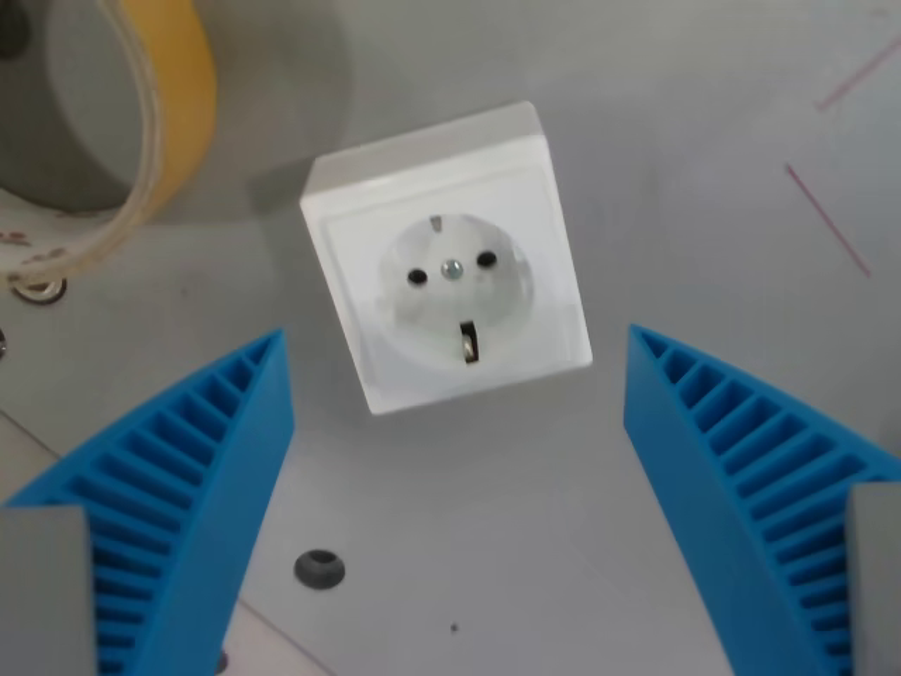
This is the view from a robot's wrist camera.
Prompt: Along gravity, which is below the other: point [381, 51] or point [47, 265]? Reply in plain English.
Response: It's point [381, 51].

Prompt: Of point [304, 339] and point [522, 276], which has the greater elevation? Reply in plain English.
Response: Point [522, 276] is higher.

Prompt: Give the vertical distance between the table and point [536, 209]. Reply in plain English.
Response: It's 4.7 centimetres up.

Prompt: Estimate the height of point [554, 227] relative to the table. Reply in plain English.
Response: Its height is 4.7 centimetres.

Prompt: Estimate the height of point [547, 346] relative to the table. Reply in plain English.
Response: It's 5.0 centimetres up.

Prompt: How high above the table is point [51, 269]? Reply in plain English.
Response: Its height is 5.0 centimetres.

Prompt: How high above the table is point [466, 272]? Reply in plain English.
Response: Its height is 3.2 centimetres.

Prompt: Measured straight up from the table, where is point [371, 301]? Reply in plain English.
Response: Its height is 4.8 centimetres.

